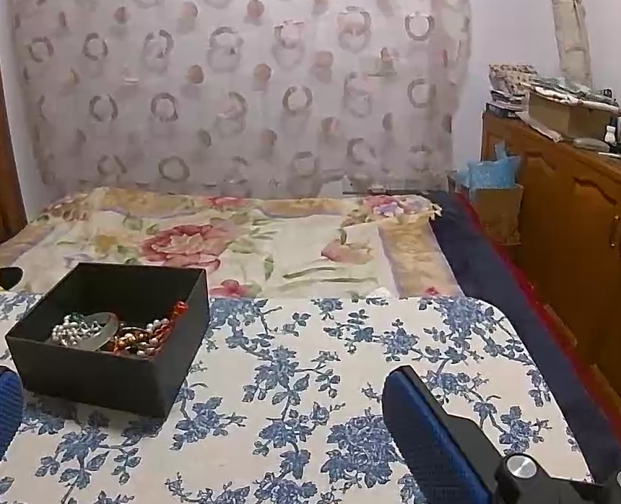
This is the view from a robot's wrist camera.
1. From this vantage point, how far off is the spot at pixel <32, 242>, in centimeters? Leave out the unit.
111
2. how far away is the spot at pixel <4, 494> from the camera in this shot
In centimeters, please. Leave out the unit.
20
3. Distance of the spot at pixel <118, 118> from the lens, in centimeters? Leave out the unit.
200
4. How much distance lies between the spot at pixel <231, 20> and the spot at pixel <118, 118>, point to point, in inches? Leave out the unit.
29
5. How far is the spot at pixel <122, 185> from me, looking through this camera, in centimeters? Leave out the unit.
215
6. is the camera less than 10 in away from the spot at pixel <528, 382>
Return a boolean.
False
